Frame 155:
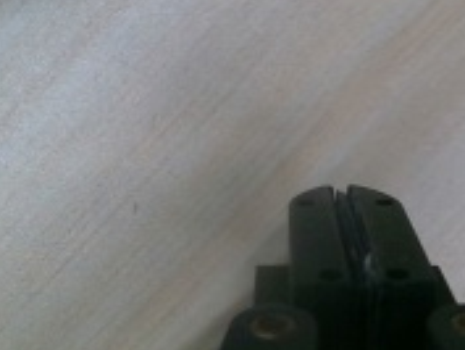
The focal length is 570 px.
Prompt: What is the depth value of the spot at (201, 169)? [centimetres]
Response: 12 cm

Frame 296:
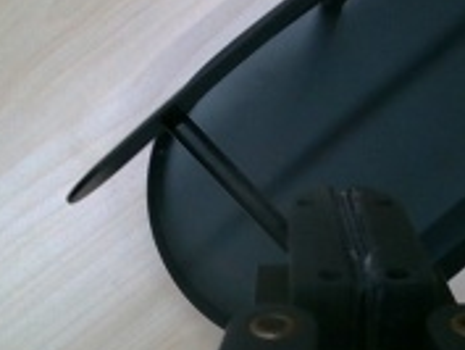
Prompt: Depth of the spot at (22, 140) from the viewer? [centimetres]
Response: 30 cm

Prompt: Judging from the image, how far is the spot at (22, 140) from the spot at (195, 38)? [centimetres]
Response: 10 cm

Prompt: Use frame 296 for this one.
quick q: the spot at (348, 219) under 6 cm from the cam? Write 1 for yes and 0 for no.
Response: 0

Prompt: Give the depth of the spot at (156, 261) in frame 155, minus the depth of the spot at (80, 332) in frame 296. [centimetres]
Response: -17 cm

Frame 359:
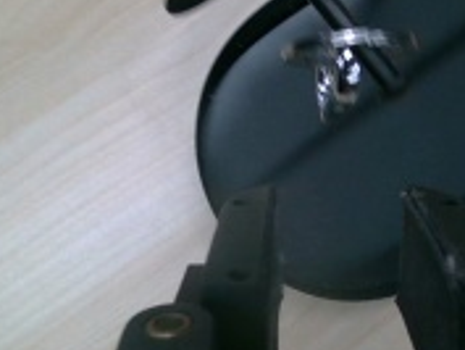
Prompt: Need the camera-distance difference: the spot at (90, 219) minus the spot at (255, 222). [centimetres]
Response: 20 cm

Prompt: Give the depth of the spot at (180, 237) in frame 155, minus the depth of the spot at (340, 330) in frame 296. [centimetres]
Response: 4 cm

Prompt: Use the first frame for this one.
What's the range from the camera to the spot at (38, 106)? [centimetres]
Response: 12 cm

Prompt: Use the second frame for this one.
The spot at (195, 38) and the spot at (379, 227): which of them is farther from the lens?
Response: The spot at (195, 38)

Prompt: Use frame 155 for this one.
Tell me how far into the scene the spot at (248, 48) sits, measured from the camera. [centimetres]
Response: 12 cm

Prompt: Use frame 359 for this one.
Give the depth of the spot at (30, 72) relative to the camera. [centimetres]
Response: 30 cm

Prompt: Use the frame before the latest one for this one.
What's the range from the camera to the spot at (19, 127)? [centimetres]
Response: 30 cm

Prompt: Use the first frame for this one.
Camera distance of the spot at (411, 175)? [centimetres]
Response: 13 cm

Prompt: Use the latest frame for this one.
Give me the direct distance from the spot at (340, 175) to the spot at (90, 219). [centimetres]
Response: 13 cm

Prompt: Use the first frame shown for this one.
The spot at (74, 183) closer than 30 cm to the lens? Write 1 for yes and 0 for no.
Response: 1

